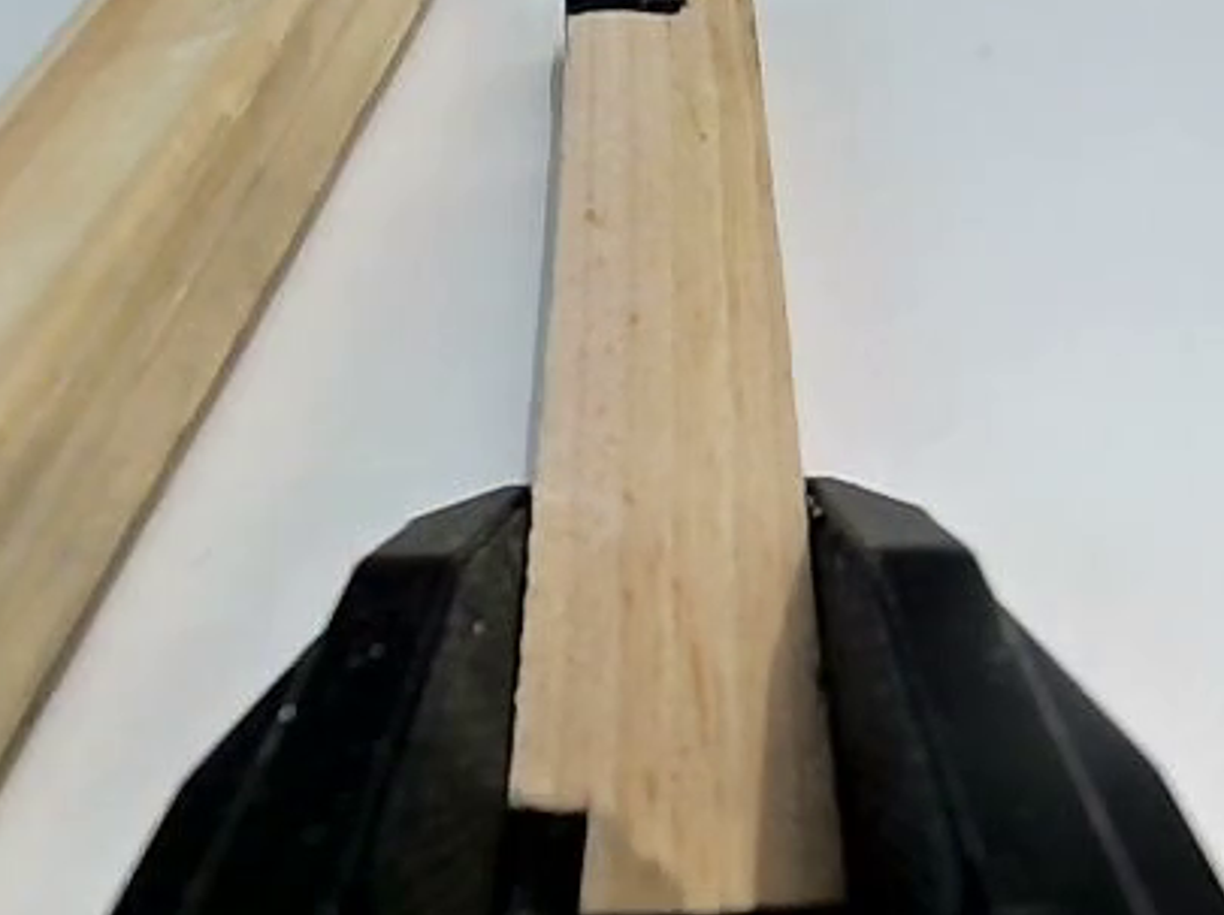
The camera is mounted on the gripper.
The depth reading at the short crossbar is 9.7 cm.
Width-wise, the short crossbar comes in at 2.7 cm.
